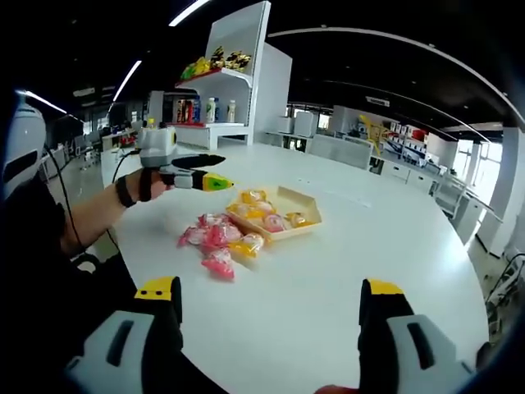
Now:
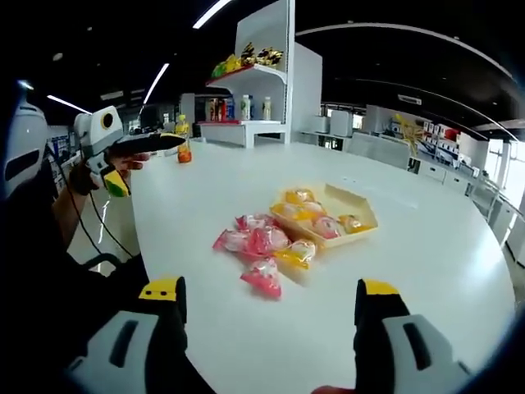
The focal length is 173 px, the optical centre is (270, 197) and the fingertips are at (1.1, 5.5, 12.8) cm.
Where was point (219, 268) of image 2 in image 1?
[183, 257]
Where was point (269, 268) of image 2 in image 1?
[223, 256]
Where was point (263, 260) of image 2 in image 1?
[219, 250]
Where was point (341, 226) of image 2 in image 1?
[288, 221]
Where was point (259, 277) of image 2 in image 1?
[216, 262]
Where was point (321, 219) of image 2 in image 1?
[269, 217]
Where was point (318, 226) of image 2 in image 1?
[266, 222]
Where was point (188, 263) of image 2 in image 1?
[158, 256]
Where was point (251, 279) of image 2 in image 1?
[209, 264]
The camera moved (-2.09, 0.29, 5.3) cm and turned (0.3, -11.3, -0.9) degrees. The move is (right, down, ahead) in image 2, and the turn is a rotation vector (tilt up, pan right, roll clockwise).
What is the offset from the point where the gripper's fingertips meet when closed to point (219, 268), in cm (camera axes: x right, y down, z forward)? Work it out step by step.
Same point in image 1: (183, 257)
Lens distortion: too large to triangulate
Estimated depth ≈ 21.6 cm
Right of the camera ≈ -6.9 cm
Down from the camera ≈ 9.6 cm
Offset = (right, down, depth) − fingertips = (-6.9, 9.6, 21.6) − (1.1, 5.5, 12.8) = (-8.0, 4.1, 8.8) cm
Between the fingers? no
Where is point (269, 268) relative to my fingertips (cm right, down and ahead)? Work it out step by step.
Same point in image 1: (223, 256)
Lens distortion: small
Corrected for the turn = (223, 256) rotated by (-0.3, 11.3, 0.9) degrees = (257, 255)
Shift in y = 255 − 268 = -13 px
Pixels from centre = 255 − 197 = 58 px
Depth = (focal length × move down − pixels from centre × move ahead) / shift = (173 × 0.29 − 58 × 5.3) / (-13) = (50.17 − 307.4) / (-13) = -257.23 / (-13) = 19.8 cm
Right of the camera ≈ -0.1 cm
Down from the camera ≈ 8.6 cm
Offset = (right, down, depth) − fingertips = (-0.1, 8.6, 19.8) − (1.1, 5.5, 12.8) = (-1.2, 3.1, 7.0) cm
Between the fingers? no
